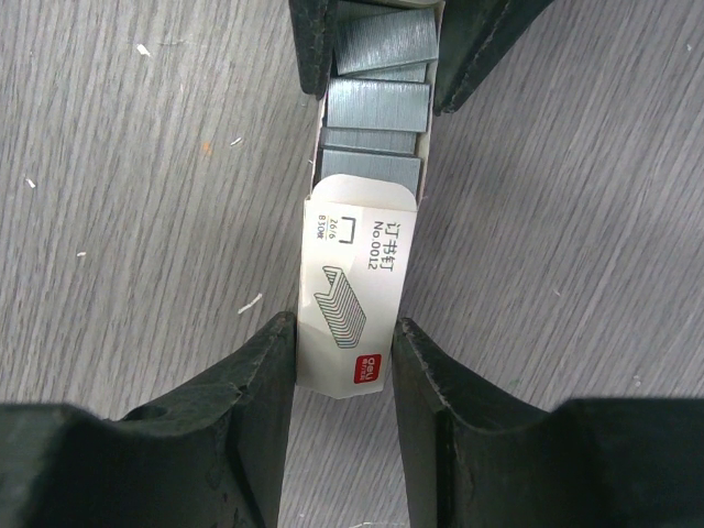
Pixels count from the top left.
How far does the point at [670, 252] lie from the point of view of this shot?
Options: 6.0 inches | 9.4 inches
6.0 inches
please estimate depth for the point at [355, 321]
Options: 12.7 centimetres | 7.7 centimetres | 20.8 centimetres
12.7 centimetres
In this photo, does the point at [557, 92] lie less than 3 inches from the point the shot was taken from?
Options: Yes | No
No
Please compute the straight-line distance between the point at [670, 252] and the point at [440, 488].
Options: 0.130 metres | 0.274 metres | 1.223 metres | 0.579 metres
0.130 metres
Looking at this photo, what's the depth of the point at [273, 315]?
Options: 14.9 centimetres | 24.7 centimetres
14.9 centimetres
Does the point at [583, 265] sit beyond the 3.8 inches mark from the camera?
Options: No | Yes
Yes
